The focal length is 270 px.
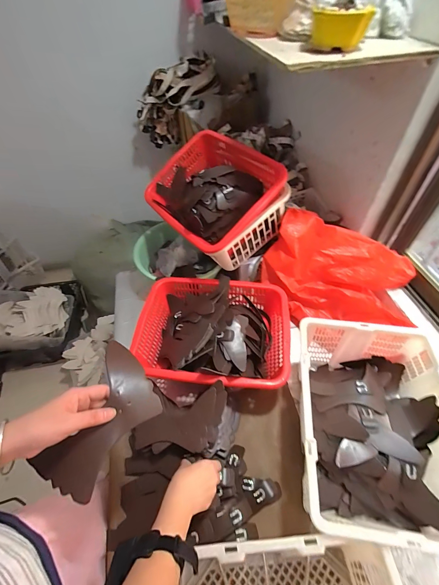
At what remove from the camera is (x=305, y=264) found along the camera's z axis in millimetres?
790

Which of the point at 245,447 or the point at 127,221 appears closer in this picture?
the point at 245,447

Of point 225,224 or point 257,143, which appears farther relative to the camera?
point 257,143

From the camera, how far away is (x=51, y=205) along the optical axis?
5.410 ft

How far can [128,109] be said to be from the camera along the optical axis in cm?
136.6

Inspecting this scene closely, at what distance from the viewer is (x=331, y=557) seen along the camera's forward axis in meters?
0.525

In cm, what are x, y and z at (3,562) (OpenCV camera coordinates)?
(-25.5, 31.8, 32.1)

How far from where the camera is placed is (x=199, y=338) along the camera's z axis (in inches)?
26.79

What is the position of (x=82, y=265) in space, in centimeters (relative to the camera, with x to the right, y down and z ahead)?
(-71.1, -14.2, 141.5)

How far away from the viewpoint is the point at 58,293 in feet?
4.877

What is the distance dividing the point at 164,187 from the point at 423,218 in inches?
29.90

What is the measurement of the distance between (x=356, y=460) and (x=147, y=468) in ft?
1.439

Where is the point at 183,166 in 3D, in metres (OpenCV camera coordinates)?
(-0.123, -0.429, 0.931)

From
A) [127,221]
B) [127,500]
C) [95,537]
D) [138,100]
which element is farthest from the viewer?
[127,221]

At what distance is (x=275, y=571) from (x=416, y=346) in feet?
1.769

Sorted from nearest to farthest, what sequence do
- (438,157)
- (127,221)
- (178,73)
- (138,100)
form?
(438,157) < (178,73) < (138,100) < (127,221)

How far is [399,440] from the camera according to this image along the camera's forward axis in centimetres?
55.3

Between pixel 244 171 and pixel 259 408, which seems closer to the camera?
pixel 259 408

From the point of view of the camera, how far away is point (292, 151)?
1144mm

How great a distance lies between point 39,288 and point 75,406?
4.624ft

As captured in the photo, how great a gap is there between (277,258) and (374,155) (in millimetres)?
372

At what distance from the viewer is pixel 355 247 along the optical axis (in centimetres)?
77.4

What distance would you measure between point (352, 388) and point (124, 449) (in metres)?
0.550
